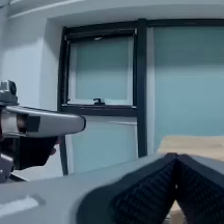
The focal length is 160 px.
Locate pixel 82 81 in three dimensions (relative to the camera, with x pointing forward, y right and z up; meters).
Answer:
(1.712, -0.317, 0.312)

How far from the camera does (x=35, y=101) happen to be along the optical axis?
5.160 feet

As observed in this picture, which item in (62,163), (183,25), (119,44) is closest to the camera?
(183,25)

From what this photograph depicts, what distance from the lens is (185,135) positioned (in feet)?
4.438

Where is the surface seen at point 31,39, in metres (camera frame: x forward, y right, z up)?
(1.553, -0.870, 0.692)

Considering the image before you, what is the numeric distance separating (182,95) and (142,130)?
482 mm

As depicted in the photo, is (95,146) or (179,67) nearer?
(179,67)

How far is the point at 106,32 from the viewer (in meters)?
1.481

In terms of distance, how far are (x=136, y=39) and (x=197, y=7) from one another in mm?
621

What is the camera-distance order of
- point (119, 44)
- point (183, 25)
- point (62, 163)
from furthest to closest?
1. point (62, 163)
2. point (119, 44)
3. point (183, 25)

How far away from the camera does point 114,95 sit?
5.178ft

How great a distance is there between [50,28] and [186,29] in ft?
4.482

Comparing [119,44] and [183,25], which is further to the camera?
[119,44]

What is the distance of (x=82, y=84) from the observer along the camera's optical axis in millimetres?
1715

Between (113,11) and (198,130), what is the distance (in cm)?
132.4

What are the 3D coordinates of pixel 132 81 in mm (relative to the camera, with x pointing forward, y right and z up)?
(1482, 183, 287)

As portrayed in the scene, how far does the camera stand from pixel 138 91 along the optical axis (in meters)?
1.387

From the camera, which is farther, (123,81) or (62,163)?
(62,163)

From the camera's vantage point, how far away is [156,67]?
1379mm

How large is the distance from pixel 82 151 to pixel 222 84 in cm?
158.8

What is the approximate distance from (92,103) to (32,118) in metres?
1.467

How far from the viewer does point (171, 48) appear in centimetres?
129.7

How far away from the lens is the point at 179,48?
4.164 ft
